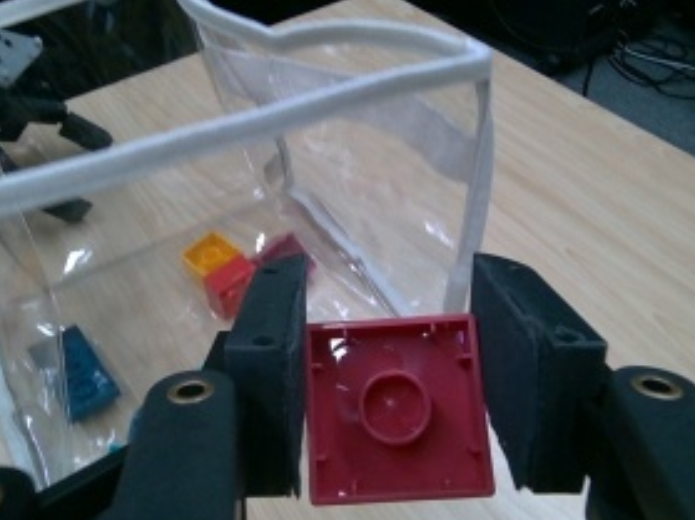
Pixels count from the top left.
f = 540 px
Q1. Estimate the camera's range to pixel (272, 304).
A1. 83mm

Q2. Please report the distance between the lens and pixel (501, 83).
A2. 558mm

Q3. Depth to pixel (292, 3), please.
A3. 1594mm

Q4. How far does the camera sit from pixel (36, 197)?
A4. 150mm

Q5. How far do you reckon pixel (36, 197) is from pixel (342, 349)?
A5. 108mm

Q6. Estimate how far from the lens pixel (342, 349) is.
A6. 94mm

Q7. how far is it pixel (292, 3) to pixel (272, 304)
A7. 1701mm

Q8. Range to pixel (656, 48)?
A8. 1845mm

